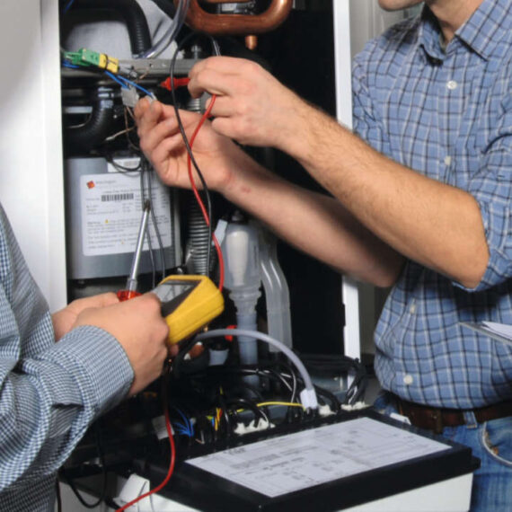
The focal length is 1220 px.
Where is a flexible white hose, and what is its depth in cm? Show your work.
Pixel: (278, 345)
Edge pixels: (216, 329), (315, 392)
Size in the image = sqrt((315 - 216)^2 + (392 - 329)^2) = 117 px
True size: about 16.6 cm
Distance = focal length * true size / size in the image = 1220 * 16.6 / 117 = 173.1 cm
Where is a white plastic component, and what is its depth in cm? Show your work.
Pixel: (275, 290)
Edge pixels: (264, 228), (286, 346)
Size in the image = sqrt((286 - 264)^2 + (346 - 228)^2) = 120 px
True size: about 19.5 cm
Distance = focal length * true size / size in the image = 1220 * 19.5 / 120 = 198.2 cm
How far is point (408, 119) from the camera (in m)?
1.969
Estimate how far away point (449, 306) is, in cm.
190.7
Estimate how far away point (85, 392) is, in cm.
142.4
